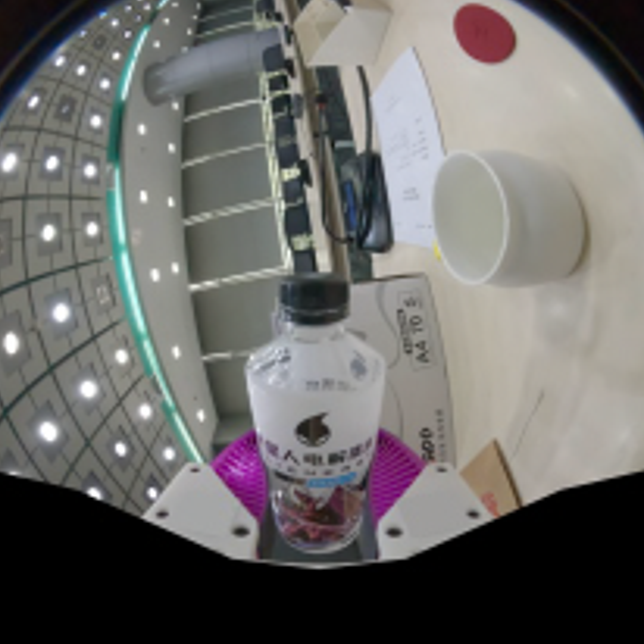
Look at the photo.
Query: Is point (204, 176) less than 2.2 m away from where the picture was taken?
Result: No
Query: How far does the camera sit from point (176, 395)?
Result: 3.58 m
Query: Of the pale table at (520, 348) and point (126, 164), which one is farther from the camera?
Result: Point (126, 164)
Query: distance from camera to point (179, 461)?
Result: 3.15 m
Query: Tell me how far into the scene point (189, 232) sits, measured from the camera.
Result: 4.71 m
Query: What's the distance between point (129, 245) and the pale table at (520, 348)?
Result: 3.84 m
Query: What's the spatial distance between point (204, 176) and point (179, 461)?
Result: 5.14 m
